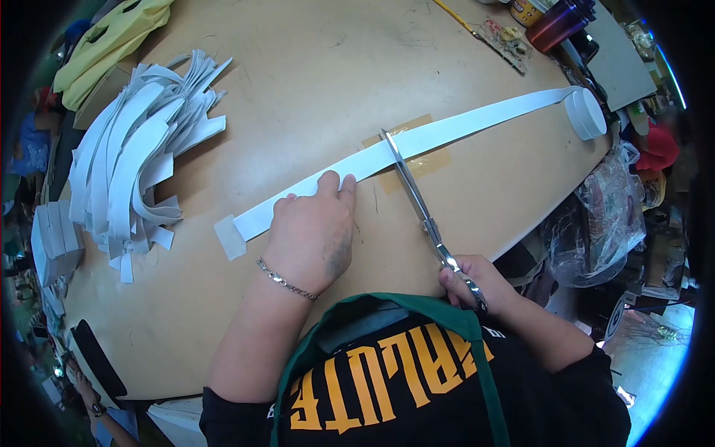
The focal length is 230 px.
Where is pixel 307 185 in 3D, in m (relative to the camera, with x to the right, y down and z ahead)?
(-0.057, -0.050, 0.263)

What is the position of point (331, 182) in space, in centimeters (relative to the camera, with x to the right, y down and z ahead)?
(-2.3, -4.4, 21.7)

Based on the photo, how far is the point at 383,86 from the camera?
260mm

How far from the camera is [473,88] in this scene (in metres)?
0.267

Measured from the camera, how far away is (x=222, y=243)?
10.25 inches

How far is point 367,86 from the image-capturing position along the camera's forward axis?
260mm

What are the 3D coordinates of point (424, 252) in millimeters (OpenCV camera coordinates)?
(86, 30, 276)

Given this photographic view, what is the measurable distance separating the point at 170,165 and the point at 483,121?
0.415 m

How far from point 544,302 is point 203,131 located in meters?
1.459

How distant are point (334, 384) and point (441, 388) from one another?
96 millimetres

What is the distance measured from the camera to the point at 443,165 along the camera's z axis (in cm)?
27.4

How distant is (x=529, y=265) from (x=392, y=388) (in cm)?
69.1

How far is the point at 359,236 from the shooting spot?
274 mm

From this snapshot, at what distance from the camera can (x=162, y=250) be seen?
25.4cm

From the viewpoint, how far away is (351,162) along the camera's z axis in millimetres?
264

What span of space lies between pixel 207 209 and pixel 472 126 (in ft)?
1.238

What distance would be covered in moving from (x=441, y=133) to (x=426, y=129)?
0.070 ft

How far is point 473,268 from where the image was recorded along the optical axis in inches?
9.17

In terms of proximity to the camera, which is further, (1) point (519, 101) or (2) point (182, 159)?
(1) point (519, 101)
